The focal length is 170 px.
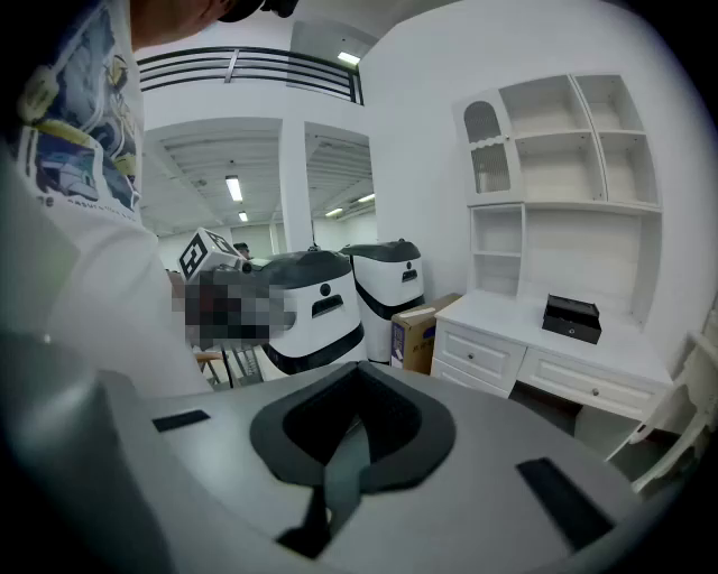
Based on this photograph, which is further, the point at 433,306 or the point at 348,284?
the point at 433,306

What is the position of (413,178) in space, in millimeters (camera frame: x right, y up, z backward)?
(448, 897, -1301)

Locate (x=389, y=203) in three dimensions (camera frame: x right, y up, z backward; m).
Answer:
(0.286, 0.796, -1.603)

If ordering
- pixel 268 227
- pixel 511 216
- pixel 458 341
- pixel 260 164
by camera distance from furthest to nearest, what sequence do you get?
pixel 268 227, pixel 260 164, pixel 511 216, pixel 458 341

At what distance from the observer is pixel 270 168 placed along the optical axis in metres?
2.29

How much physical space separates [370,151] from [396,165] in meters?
0.49

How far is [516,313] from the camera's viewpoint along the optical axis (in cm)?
59.6

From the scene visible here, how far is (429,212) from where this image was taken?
1257mm

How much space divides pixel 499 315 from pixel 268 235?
5.80 metres

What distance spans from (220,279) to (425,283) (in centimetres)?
144.1

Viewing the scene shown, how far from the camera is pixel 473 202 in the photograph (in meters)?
0.75

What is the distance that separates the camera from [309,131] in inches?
55.82

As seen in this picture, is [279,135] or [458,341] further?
[279,135]

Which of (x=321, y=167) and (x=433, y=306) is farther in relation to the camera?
(x=321, y=167)

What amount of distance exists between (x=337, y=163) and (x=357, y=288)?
254.4 cm

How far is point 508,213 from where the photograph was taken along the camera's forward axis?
76.9 centimetres

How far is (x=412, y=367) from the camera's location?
2.924 feet

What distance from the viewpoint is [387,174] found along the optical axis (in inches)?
60.31

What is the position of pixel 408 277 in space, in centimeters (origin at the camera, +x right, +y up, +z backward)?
(32.4, 3.8, -113.3)

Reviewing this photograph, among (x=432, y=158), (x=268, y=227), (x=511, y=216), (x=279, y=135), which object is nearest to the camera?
(x=511, y=216)

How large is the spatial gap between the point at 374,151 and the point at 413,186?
745 millimetres

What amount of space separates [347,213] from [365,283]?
148.72 inches

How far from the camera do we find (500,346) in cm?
49.3
